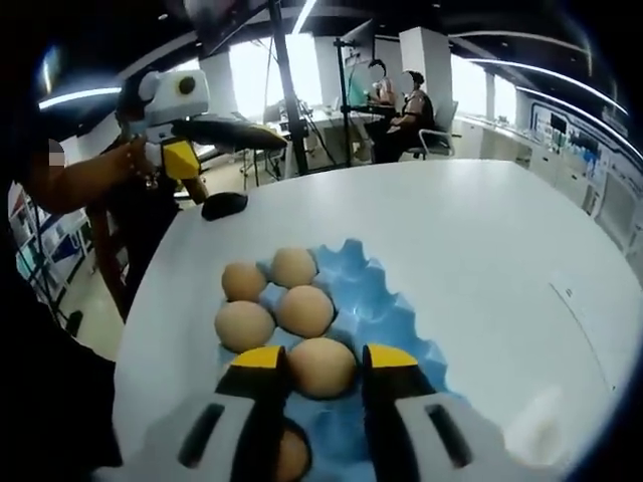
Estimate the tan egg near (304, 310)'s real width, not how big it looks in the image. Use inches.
About 1.5 inches.
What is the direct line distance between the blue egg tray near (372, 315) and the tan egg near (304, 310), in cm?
About 5.4 centimeters.
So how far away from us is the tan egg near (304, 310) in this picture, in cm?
About 13.6 centimeters.
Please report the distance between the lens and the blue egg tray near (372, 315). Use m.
About 0.154 meters.
